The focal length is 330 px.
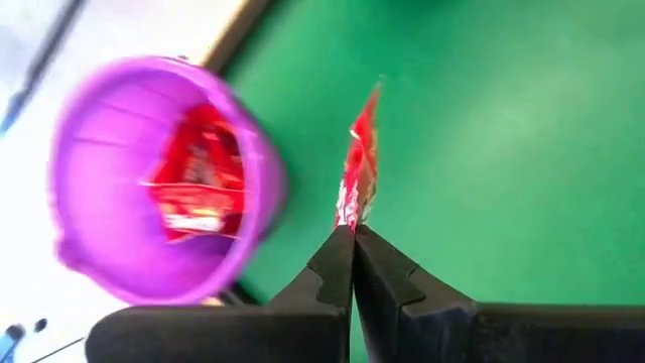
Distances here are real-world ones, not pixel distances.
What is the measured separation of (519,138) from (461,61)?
85 millimetres

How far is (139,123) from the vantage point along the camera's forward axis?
0.261 metres

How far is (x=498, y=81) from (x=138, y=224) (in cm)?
33.3

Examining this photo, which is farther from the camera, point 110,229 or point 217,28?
point 217,28

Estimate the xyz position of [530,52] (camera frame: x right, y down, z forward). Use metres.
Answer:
(0.176, -0.112, 0.276)

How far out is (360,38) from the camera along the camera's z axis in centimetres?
30.7

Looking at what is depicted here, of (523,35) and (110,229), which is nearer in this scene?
(110,229)

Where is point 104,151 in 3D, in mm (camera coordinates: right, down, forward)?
(-172, -25, 252)

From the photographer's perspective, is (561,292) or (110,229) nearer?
(110,229)

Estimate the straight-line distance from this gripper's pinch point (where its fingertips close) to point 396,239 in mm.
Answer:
209

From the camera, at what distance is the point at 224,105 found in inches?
7.35

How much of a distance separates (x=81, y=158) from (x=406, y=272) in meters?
0.261

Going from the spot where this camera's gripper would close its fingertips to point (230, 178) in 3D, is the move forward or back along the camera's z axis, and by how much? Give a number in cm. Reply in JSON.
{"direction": "forward", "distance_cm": 16.3}

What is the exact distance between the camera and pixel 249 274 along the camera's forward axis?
344 millimetres

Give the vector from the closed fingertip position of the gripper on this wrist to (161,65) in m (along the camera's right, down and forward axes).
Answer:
(-0.112, -0.094, 0.094)

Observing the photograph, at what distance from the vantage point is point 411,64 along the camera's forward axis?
298mm

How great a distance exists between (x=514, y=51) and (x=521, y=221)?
14.7cm

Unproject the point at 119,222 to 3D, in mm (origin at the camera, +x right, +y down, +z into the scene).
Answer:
(-165, 31, 261)

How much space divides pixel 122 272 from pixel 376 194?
21.6 centimetres

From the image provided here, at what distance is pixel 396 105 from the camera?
30.3 centimetres

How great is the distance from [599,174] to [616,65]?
90 millimetres

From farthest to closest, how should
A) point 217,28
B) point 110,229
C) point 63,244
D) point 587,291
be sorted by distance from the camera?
point 217,28, point 587,291, point 110,229, point 63,244

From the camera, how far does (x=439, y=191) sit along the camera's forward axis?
29.7 centimetres

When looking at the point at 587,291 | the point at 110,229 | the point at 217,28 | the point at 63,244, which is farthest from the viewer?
the point at 217,28

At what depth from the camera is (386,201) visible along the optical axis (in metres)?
0.309

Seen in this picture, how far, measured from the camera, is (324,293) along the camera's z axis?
0.203ft

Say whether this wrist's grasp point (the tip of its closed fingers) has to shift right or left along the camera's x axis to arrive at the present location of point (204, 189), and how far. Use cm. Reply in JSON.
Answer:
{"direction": "left", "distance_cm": 10.1}
